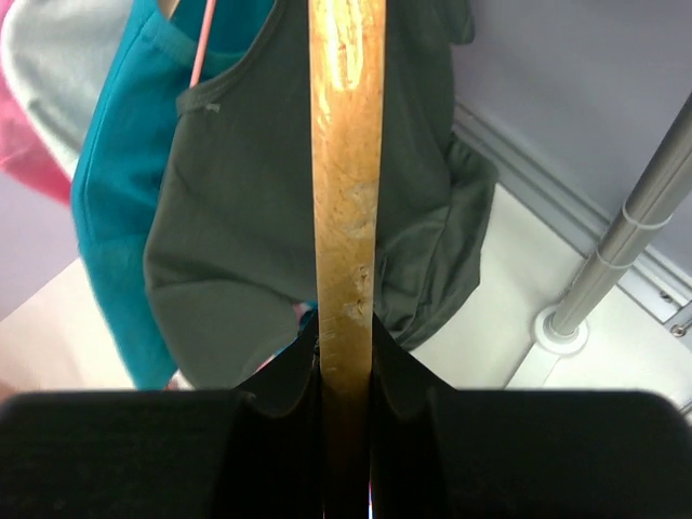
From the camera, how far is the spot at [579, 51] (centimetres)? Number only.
41.1
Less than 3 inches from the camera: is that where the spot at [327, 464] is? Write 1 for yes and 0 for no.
0
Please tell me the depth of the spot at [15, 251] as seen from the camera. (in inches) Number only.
26.0
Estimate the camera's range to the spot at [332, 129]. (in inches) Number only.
2.8
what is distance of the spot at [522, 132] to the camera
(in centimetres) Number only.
57.6
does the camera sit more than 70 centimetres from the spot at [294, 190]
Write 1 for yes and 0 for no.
0
